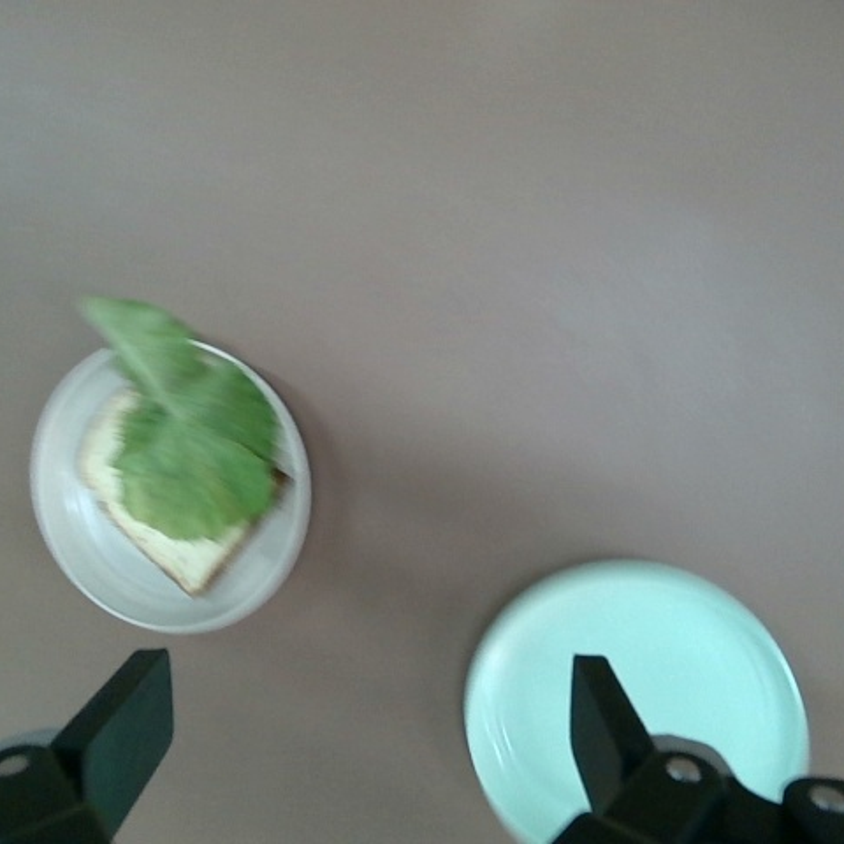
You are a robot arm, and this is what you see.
The mint-green plate located at column 705, row 676 - up or down from the gripper's centerline in the wrist image?
A) up
B) down
-> B
How far do I need to slide sideways to line up with the lettuce leaf?
A) 0.135 m right
B) 0.135 m left
-> B
Side of the mint-green plate located at column 705, row 676 with respect to the end effector: left or right?
A) right
B) left
-> A
The lettuce leaf — how far ahead of the fingertips along the approach axis?
A) 0.183 m
B) 0.118 m
C) 0.435 m
D) 0.282 m
-> D
In the gripper's own frame, where vertically is the lettuce leaf compared with the gripper's line of pointing in meters?
-> 0.004 m up.
